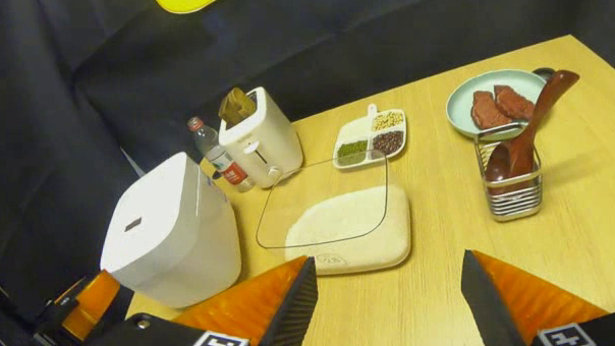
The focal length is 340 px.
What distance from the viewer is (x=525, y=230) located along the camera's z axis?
1.108 feet

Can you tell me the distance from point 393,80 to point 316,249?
24.02 inches

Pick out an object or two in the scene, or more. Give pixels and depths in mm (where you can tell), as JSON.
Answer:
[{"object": "white toaster", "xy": [260, 137], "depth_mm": 627}, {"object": "white rice cooker", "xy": [171, 243], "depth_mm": 451}, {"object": "bottle", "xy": [208, 143], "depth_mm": 664}, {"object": "brown wooden spoon", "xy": [533, 123], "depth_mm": 291}, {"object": "wire chopstick holder", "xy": [511, 186]}]

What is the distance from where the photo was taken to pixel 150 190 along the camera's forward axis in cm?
59.7

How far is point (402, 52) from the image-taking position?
29.84 inches

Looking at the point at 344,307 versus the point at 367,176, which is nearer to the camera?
the point at 344,307

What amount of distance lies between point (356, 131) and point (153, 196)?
440 millimetres

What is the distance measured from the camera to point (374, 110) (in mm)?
688

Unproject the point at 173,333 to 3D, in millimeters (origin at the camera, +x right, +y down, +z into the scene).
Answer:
(-45, 58, 85)

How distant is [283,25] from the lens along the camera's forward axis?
0.762m

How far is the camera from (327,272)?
452mm

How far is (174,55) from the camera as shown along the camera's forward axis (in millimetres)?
838

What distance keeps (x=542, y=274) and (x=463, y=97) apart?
0.406m

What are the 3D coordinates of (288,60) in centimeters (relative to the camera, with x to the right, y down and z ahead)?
(-6.0, -33.5, 82.9)

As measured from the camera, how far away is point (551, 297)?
0.085 m

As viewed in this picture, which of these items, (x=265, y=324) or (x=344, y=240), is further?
(x=344, y=240)

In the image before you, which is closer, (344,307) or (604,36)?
(344,307)

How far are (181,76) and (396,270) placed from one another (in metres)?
0.823
